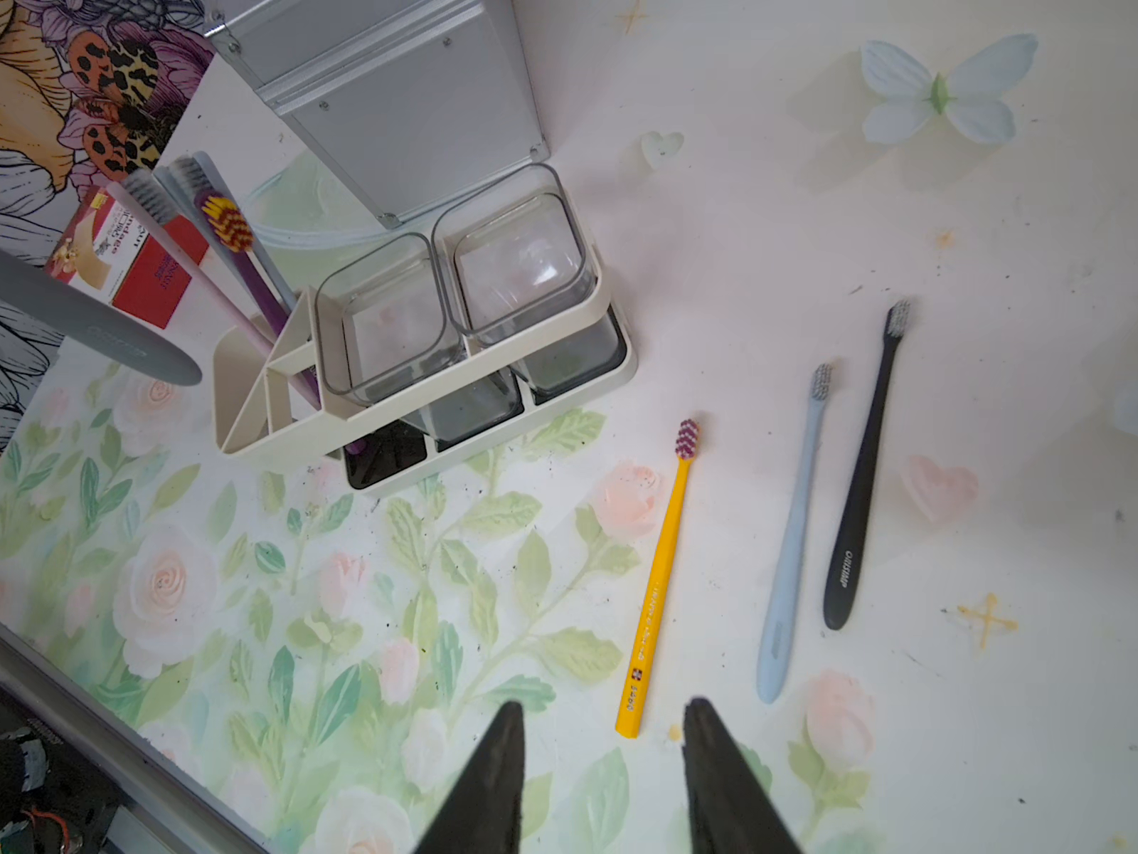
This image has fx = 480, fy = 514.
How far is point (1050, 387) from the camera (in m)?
0.269
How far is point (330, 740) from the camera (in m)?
0.327
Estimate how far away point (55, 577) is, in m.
0.434
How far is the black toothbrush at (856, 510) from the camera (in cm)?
26.8
